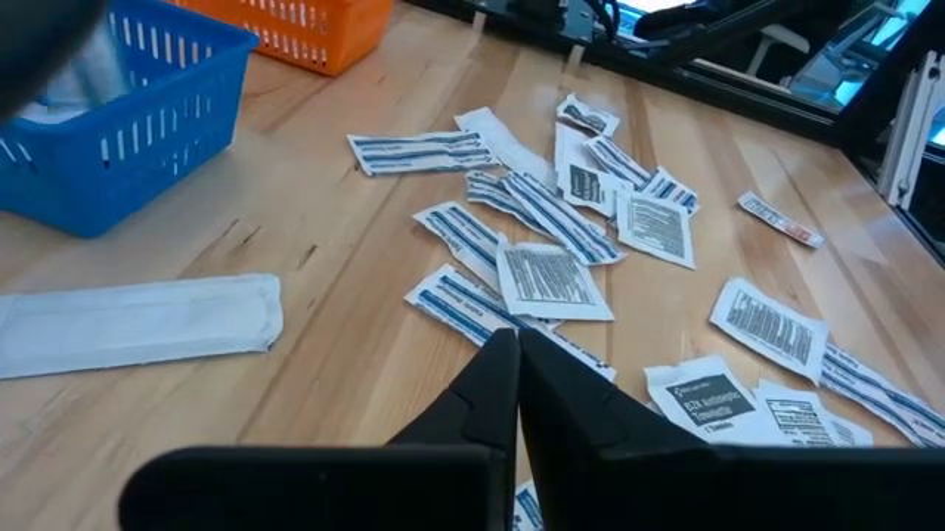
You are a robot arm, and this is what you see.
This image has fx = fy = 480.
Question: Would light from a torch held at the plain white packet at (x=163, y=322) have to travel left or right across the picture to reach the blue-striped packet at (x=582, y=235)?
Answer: right

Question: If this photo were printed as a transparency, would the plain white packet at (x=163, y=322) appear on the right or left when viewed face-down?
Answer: right

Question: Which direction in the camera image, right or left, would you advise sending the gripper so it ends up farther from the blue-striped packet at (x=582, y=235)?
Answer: left

